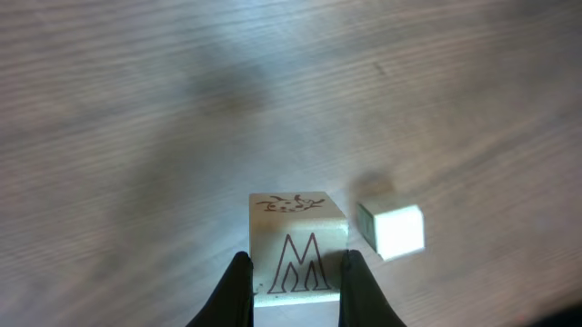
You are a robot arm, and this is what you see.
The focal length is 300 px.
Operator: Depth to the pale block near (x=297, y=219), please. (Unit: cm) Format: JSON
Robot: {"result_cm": 9.2}
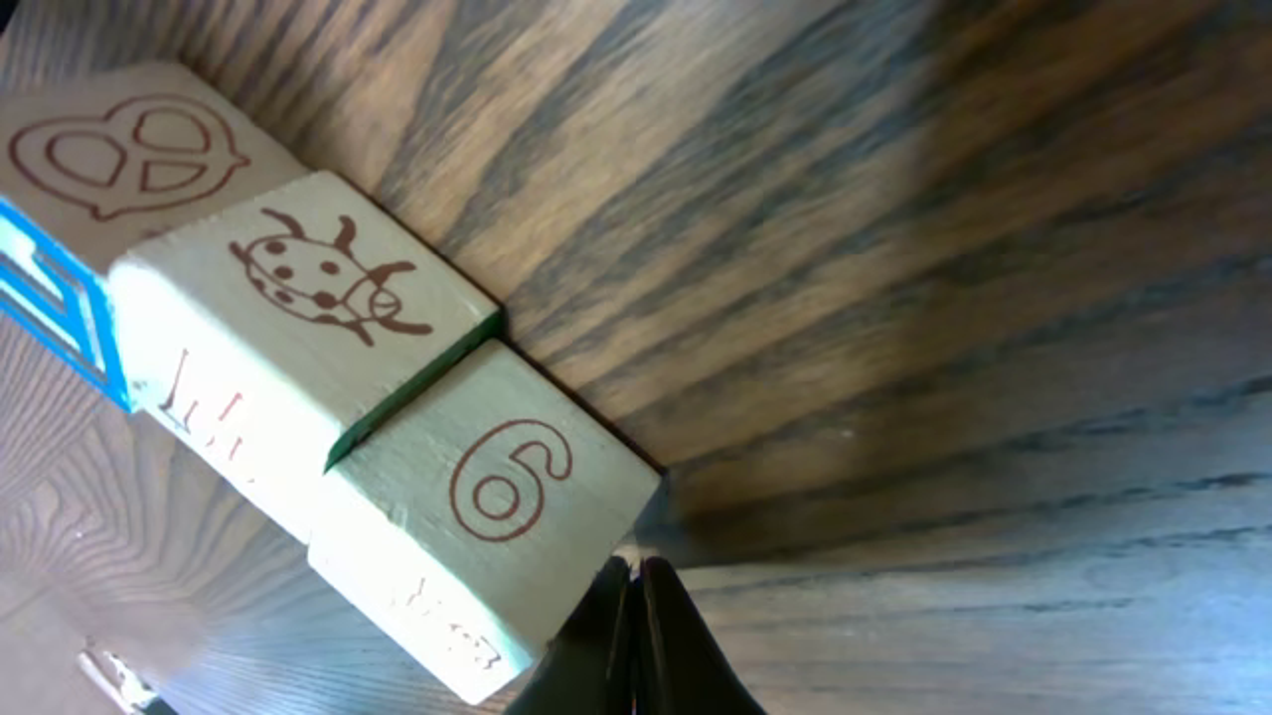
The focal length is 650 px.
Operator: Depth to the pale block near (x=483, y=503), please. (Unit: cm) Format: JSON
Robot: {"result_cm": 7.7}
